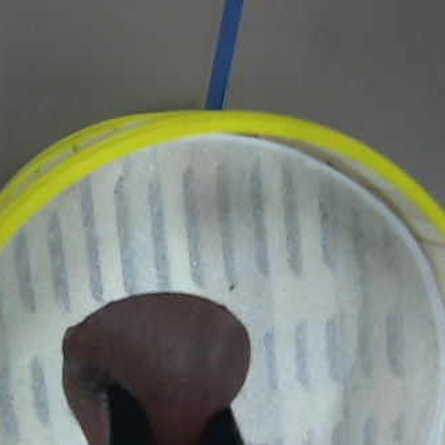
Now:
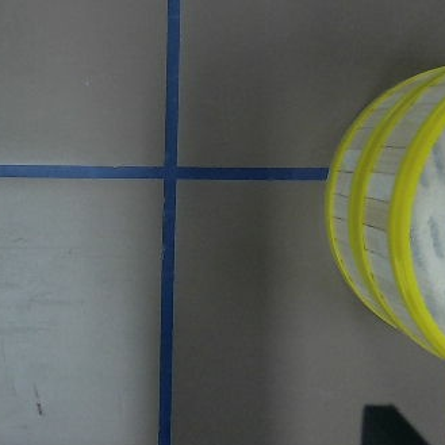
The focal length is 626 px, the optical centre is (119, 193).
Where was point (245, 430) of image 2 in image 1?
out of view
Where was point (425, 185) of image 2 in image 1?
[29, 310]
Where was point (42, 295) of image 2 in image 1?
out of view
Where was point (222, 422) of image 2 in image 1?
out of view
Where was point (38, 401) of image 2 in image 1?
out of view
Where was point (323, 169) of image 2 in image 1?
out of view
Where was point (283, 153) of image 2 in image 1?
out of view
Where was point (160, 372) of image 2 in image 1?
out of view
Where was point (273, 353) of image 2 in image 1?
out of view
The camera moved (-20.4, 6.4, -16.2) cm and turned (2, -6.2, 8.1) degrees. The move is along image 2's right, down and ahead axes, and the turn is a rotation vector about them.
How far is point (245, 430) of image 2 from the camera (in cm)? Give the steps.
Match in image 1: out of view, so can't triangulate
Estimated depth ≈ 51.7 cm
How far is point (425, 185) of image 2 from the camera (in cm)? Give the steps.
Match in image 1: (29, 310)
Lens distortion: small
Corrected for the turn = (29, 310) rotated by (-2, 6.2, -8.1) degrees = (116, 338)
Parallax in x = 116 - 425 = -309 px
Pixels from centre = 116 - 119 = -3 px
Depth = (focal length * move right - pixels from centre * move ahead) / parallax = (626 * (-20.4) - (-3) * (-16.2)) / (-309) = (-12770.4 - 48.6) / (-309) = -12819 / (-309) = 41.5 cm
